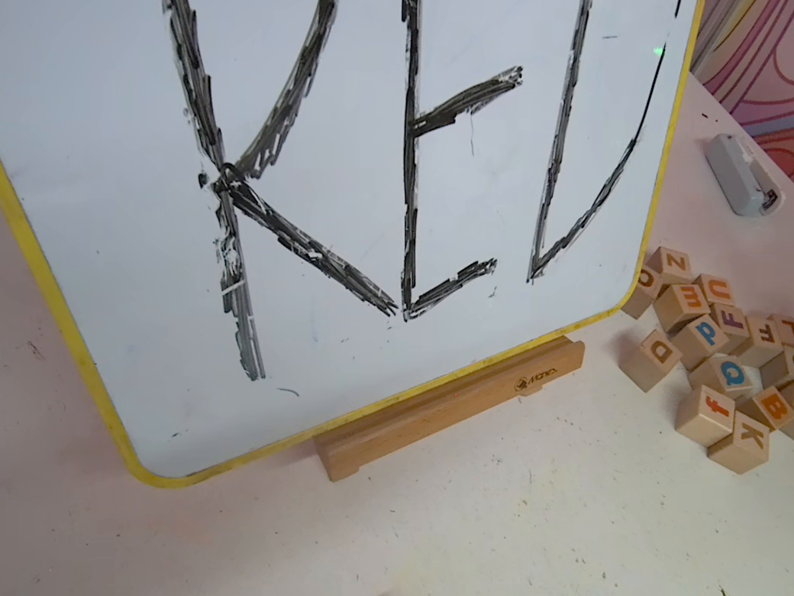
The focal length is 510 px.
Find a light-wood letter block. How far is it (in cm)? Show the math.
Location: (740, 450)
Opposite edges: (727, 467), (762, 424)
Size in pixels = sqrt((762 - 727)**2 + (467 - 424)**2) = 55 px
Physical size ~ 4.1 cm
Distance = focal length * physical size / size in pixels = 510 * 4.1 / 55 = 38.0 cm
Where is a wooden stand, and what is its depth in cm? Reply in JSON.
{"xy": [430, 412], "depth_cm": 31.3}
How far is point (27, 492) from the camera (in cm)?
29.1
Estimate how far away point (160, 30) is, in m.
0.171
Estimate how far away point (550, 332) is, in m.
0.367
